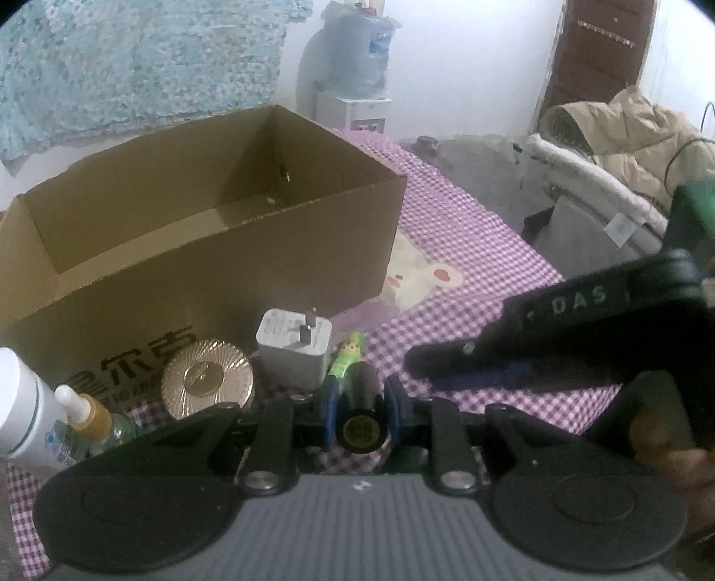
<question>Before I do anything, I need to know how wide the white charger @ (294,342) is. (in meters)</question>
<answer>0.044m</answer>
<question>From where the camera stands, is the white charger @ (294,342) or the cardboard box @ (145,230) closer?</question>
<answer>The white charger</answer>
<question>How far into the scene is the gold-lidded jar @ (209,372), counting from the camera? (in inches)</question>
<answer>7.2in</answer>
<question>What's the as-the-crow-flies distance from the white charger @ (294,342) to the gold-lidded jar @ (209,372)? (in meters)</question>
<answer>0.055m</answer>
